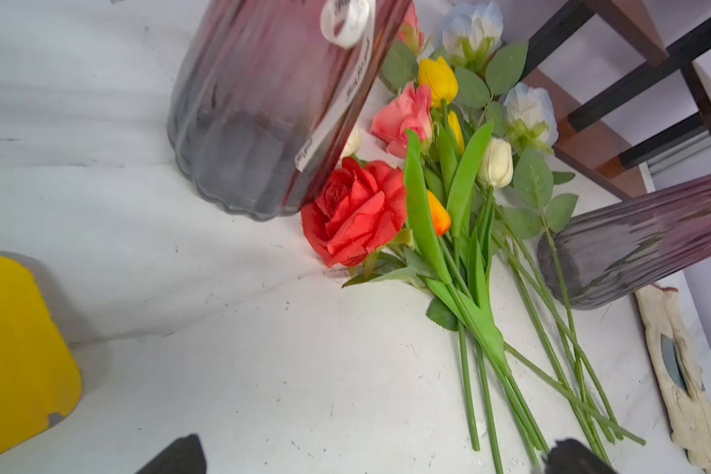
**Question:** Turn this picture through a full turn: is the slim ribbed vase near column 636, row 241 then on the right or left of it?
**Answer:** Right

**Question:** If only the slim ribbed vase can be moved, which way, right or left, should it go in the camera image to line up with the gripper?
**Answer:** Left

